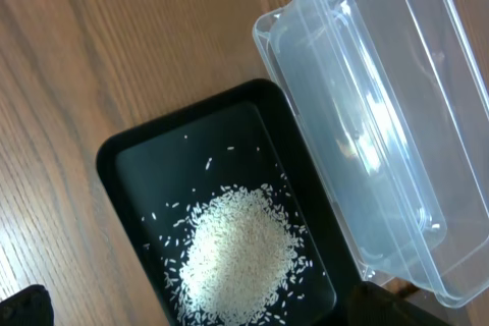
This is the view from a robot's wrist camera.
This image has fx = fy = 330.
Is the black tray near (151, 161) positioned to the left or right of the gripper in this frame?
Answer:
left
What is the depth gap between the gripper fingertips and the black tray, along the approach direction only (mm)? Number only.
Answer:
218
